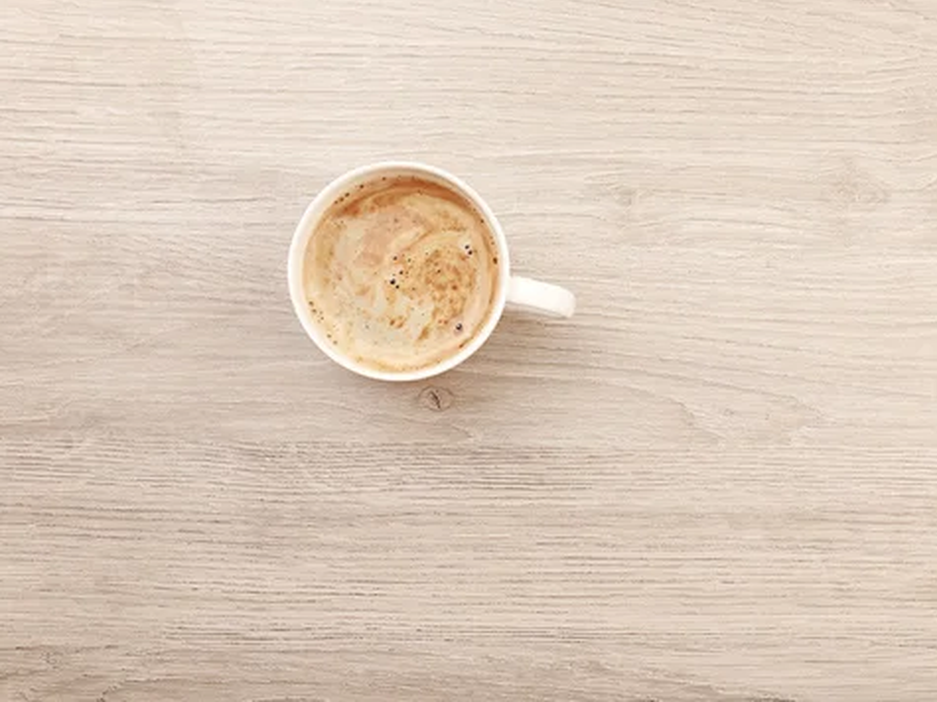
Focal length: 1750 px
(1) Before the grasp: does the white ceramic mug fit within a 40 millimetres grip aperture?
Solution: no
(2) Straight-line distance, the white ceramic mug seen at <505, 282> to the coffee cup seen at <417, 275>? Use millimeters.
Solution: 43 millimetres
(3) I need the width of the coffee cup. Use millimeters.
Solution: 86 millimetres
